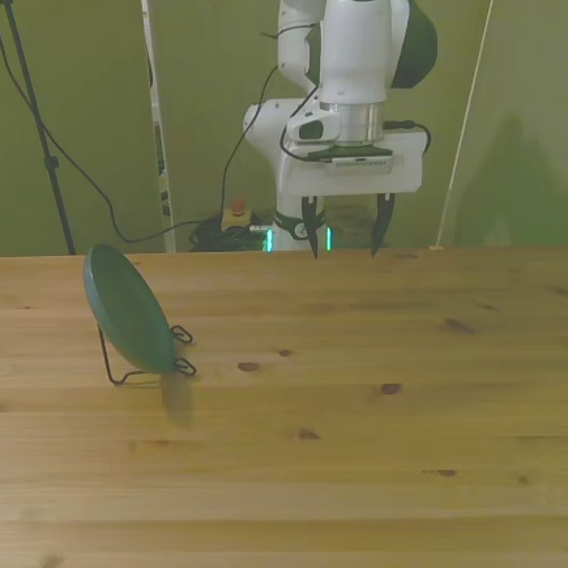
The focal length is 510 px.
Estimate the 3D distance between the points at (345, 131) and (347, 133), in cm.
0.5
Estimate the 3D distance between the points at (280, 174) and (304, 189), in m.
0.042
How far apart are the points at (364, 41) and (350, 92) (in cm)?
5.8
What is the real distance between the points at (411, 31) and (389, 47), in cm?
8.7
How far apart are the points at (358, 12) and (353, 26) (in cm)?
1.6
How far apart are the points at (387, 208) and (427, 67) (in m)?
0.196
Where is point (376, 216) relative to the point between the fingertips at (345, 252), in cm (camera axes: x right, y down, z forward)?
3.6, -5.0, -4.0
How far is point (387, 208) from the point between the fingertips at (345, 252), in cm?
9.0
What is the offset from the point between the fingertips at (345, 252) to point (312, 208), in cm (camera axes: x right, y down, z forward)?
-5.7, -6.0, -4.2
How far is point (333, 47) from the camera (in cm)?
61.6
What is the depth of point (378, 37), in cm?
60.0
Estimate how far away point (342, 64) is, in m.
0.616
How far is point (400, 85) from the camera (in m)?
0.719
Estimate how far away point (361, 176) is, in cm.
70.0
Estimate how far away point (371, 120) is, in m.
0.643
